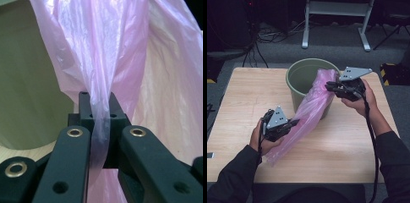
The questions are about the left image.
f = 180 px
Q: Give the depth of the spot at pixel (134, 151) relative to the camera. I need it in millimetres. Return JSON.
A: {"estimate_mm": 66}
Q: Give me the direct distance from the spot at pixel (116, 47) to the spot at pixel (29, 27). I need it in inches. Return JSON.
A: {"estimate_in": 2.9}
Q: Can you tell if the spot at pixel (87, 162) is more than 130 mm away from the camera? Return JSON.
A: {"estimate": false}
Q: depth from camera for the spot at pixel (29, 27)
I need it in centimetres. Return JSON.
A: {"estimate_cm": 13.9}
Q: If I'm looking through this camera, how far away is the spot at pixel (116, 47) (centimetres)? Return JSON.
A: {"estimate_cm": 11.4}
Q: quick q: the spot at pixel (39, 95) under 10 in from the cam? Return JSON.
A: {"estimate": true}
